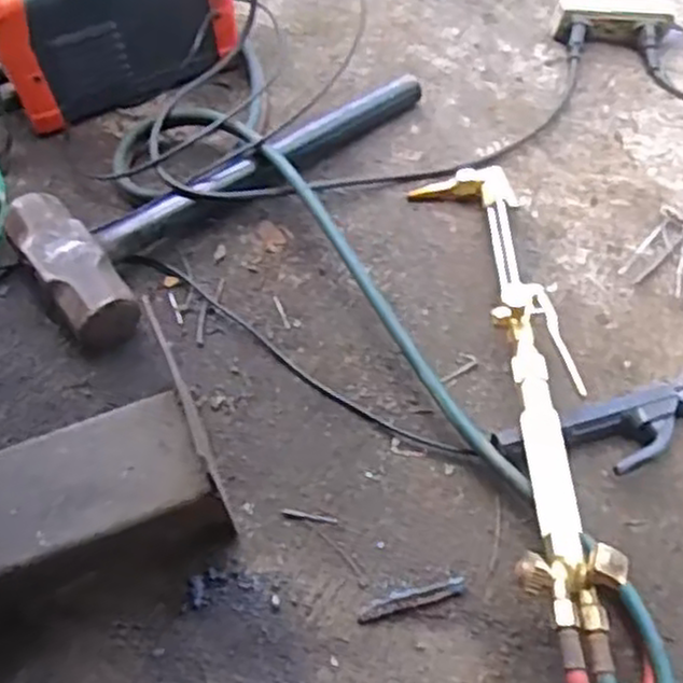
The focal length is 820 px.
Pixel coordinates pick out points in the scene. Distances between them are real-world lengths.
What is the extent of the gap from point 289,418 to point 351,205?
238 millimetres

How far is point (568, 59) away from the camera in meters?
0.907

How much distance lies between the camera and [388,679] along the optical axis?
584 mm

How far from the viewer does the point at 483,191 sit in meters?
0.775

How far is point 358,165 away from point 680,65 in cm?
39.0

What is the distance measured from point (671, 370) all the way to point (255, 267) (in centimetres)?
38.8

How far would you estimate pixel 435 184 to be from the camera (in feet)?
2.612

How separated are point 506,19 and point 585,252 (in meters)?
0.351

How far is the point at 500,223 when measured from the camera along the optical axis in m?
0.753

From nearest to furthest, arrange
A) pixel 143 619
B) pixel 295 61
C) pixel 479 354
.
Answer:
pixel 143 619 → pixel 479 354 → pixel 295 61

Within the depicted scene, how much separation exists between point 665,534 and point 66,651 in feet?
1.503

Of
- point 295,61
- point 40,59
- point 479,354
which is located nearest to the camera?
point 479,354

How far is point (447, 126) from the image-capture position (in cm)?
85.7

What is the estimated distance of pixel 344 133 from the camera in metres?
0.837

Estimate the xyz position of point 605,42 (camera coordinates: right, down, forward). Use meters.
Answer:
(0.300, -0.339, 0.924)

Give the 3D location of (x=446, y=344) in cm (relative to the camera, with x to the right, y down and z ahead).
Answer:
(9.4, 0.2, 72.8)

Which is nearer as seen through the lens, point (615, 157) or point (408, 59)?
point (615, 157)

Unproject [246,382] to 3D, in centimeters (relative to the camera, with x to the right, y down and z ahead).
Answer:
(-8.4, 3.6, 71.9)

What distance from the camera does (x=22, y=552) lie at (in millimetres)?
544

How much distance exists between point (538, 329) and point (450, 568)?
210mm

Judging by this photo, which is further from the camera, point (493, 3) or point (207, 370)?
point (493, 3)

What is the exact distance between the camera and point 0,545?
21.74 inches

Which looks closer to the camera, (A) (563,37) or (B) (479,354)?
(B) (479,354)
